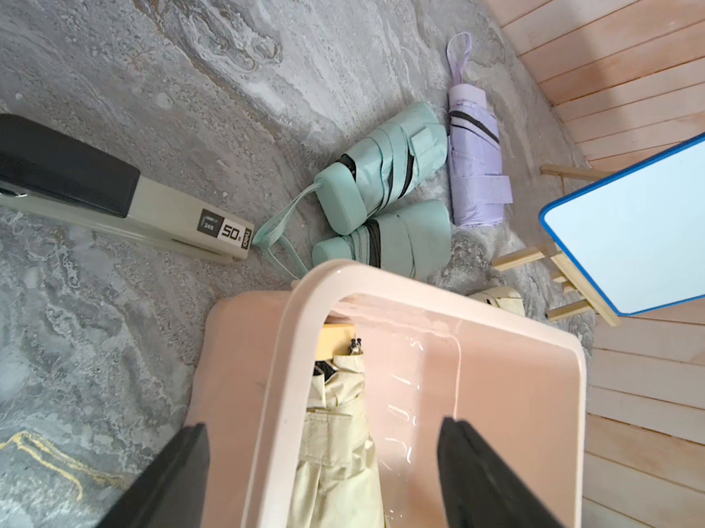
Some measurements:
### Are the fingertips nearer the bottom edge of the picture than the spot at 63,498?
No.

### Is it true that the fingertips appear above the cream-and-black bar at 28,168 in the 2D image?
No.

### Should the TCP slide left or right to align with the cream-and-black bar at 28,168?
The cream-and-black bar at 28,168? left.

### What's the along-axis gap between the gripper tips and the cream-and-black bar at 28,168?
About 4 inches.

